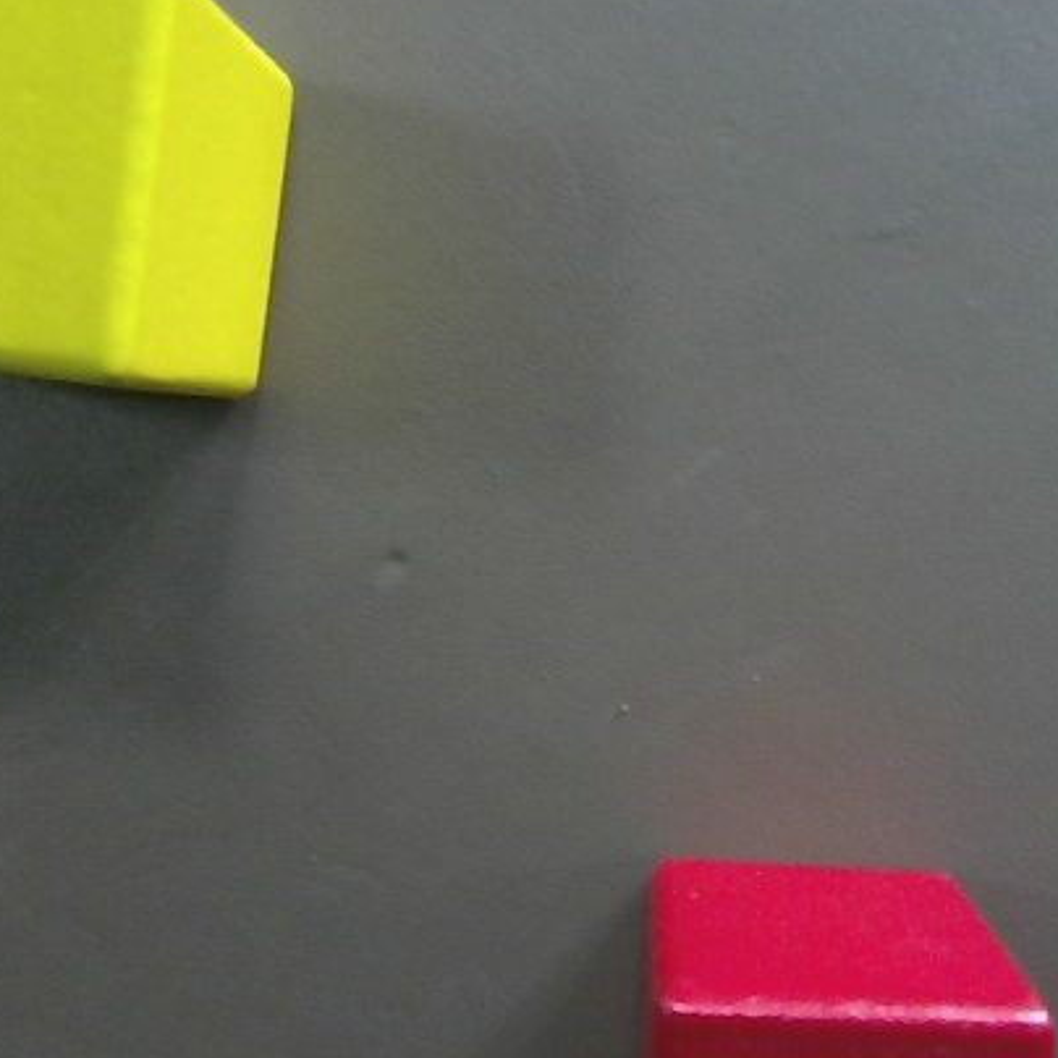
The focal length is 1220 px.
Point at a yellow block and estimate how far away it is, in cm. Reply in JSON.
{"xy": [56, 158], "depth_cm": 13.9}
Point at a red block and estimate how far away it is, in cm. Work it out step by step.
Position in the image: (847, 983)
Endpoints: (650, 979), (1027, 979)
Span in pixels = 1027 - 650 = 377 px
Actual span: about 4.9 cm
Distance from the camera = focal length * actual span / span in pixels = 1220 * 4.9 / 377 = 15.9 cm
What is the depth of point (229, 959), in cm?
19.1
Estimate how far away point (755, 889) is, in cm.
18.4
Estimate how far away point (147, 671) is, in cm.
18.9
